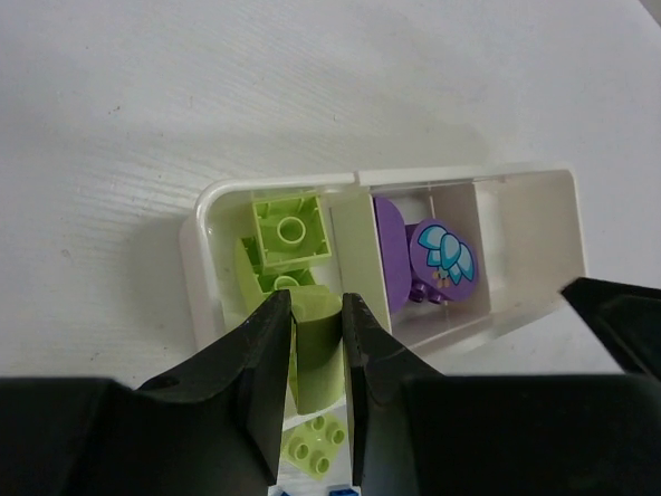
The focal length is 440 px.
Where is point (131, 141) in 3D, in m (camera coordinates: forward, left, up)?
(0.201, 0.091, 0.049)

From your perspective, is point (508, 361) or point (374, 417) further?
point (508, 361)

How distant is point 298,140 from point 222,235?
73mm

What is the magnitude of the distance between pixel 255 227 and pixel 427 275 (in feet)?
0.345

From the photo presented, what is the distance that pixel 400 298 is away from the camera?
0.237m

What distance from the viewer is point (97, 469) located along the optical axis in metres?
0.037

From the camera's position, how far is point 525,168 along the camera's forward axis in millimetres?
272

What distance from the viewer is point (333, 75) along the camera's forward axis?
0.268m

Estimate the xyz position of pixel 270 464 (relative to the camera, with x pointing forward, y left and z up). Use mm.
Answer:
(111, 15, -55)

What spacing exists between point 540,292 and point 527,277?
0.054 feet

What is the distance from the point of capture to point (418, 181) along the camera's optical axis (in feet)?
0.718

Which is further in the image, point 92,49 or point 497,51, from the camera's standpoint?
point 497,51

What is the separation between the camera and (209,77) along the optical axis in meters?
0.223

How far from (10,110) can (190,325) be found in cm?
11.5

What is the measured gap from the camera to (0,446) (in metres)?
0.031

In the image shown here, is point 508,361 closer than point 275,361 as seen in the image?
No

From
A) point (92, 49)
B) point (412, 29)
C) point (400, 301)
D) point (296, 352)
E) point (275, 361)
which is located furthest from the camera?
point (412, 29)

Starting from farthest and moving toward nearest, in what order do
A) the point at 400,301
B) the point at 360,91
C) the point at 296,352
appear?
1. the point at 360,91
2. the point at 400,301
3. the point at 296,352

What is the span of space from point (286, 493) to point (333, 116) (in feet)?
0.708

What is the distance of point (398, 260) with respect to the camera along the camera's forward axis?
0.237 m

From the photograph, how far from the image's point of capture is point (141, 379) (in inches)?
7.76

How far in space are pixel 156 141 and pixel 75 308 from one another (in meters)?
0.083

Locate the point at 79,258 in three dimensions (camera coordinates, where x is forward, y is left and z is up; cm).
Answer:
(18.6, 10.6, -0.5)
